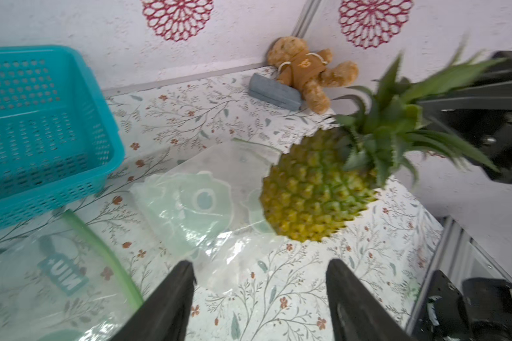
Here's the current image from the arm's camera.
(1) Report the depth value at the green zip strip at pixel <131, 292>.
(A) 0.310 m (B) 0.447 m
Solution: A
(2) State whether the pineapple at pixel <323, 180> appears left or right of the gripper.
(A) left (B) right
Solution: B
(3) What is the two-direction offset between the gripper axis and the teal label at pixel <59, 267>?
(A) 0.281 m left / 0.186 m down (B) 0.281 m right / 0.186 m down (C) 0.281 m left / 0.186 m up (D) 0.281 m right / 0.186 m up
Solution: A
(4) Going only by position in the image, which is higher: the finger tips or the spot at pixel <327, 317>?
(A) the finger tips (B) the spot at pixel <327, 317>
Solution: A
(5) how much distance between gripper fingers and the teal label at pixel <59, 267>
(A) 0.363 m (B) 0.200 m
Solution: A
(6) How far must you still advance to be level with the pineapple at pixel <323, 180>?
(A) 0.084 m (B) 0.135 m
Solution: B
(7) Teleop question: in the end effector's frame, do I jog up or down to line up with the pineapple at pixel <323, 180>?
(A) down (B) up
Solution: A
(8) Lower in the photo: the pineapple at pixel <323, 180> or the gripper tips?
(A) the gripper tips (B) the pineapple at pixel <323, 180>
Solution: A
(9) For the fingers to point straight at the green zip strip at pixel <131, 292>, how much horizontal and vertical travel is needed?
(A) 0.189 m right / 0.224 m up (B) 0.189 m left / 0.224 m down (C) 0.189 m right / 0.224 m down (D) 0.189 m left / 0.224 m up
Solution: B
